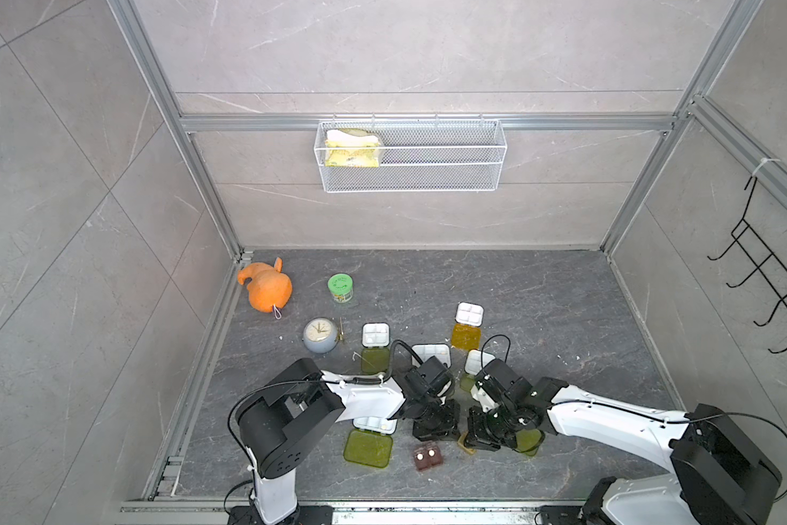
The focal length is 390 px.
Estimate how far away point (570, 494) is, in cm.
79.7
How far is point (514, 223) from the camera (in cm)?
120.4
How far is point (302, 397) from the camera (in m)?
0.54
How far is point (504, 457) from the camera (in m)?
0.84
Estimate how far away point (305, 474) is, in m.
0.82
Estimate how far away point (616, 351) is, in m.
1.01
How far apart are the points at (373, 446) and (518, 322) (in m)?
0.50
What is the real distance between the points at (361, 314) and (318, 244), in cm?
32.8
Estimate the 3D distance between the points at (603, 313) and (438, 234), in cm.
52.7
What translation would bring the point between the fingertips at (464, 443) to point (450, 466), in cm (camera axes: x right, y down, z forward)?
-3.1, 4.8, -0.2
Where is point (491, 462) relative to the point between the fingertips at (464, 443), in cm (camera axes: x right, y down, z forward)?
5.9, 4.2, 0.5
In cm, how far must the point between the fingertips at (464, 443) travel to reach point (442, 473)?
7.6
